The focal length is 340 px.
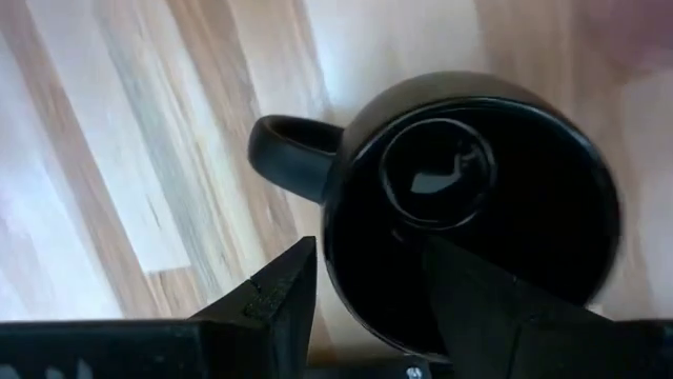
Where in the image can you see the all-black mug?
(473, 190)

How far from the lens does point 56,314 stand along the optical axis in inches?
11.71

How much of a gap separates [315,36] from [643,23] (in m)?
0.168

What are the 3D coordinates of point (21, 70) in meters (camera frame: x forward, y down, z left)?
(0.249, -0.090, 0.235)

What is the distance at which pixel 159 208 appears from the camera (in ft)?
0.847

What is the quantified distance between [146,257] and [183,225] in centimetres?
4.6

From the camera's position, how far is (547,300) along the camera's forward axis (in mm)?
65

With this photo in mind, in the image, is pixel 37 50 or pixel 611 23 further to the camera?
pixel 37 50

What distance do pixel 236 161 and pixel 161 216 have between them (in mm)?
80

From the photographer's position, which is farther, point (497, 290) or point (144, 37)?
point (144, 37)

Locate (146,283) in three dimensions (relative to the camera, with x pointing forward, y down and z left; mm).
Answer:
(274, 74, 157)

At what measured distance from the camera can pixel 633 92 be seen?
0.175 m

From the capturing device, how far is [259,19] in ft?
0.673

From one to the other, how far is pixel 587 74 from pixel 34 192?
0.402m

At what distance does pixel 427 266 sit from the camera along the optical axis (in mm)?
103

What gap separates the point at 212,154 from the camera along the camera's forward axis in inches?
9.28

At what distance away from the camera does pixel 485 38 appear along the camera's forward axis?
18.3 cm
